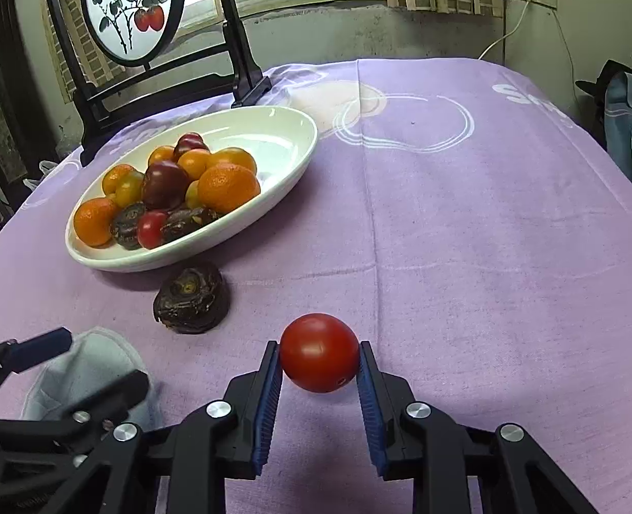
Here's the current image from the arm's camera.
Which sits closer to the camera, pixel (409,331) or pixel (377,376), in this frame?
Pixel (377,376), it seems.
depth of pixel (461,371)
About 13 cm from the camera.
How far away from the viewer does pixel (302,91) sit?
Pixel (302,91) sits about 40 cm away.
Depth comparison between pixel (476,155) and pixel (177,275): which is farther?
Farther: pixel (476,155)
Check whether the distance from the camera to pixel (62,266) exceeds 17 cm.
Yep
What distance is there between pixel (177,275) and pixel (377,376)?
I'd say 14 cm.
